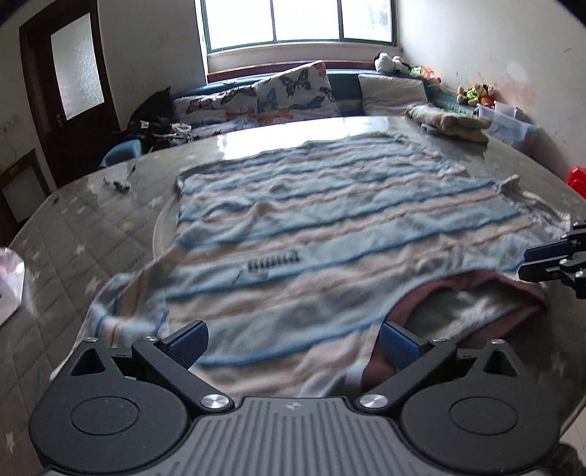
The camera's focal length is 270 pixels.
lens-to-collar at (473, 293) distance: 0.178 m
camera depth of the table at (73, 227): 0.324 m
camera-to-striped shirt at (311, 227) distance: 0.262 m
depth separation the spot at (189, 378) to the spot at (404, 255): 0.148 m
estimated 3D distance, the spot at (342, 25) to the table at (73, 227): 3.014 m
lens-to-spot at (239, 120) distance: 1.600 m
